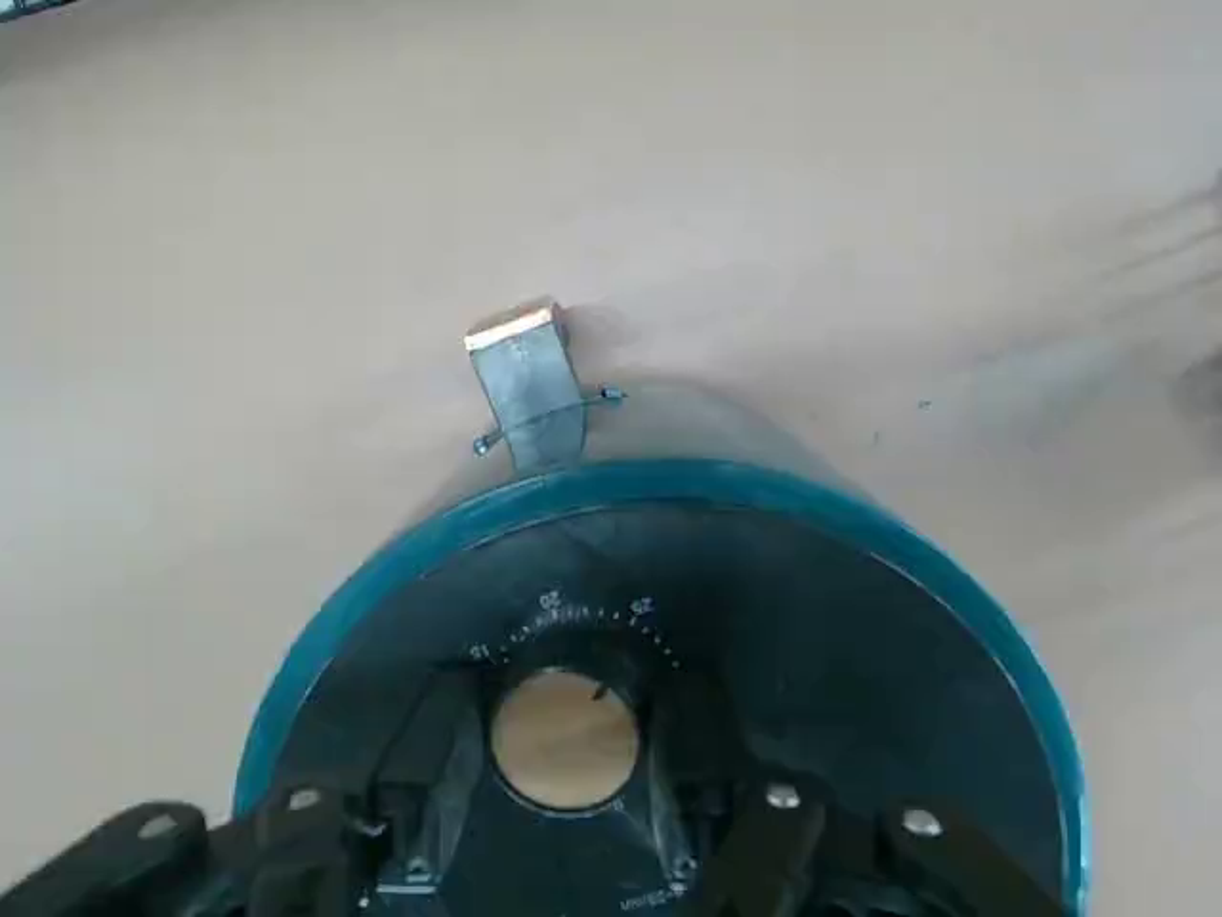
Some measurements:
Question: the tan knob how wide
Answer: 3.0 cm

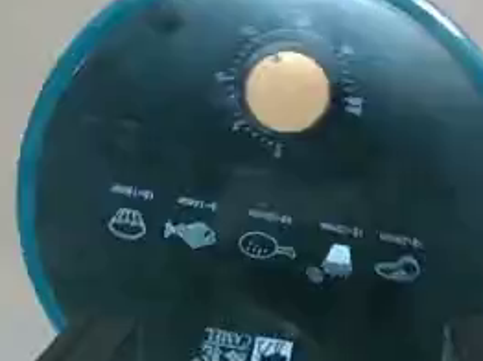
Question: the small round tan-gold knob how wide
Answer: 3.1 cm

